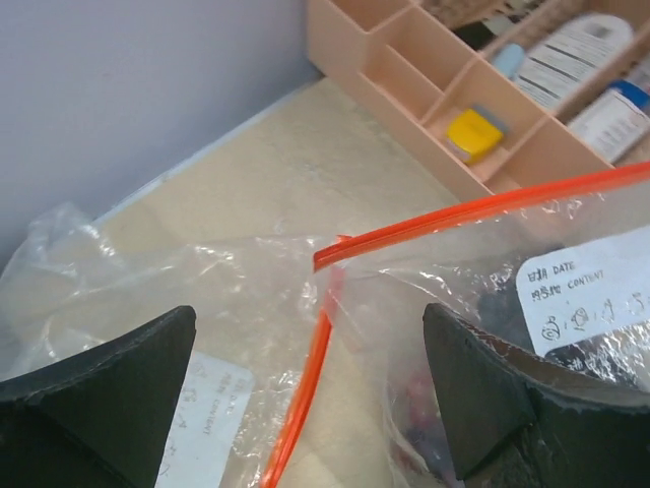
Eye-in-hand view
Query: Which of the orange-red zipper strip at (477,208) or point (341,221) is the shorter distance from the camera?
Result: The orange-red zipper strip at (477,208).
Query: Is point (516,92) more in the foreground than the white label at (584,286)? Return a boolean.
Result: False
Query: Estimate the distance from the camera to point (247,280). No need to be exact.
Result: 35 cm.
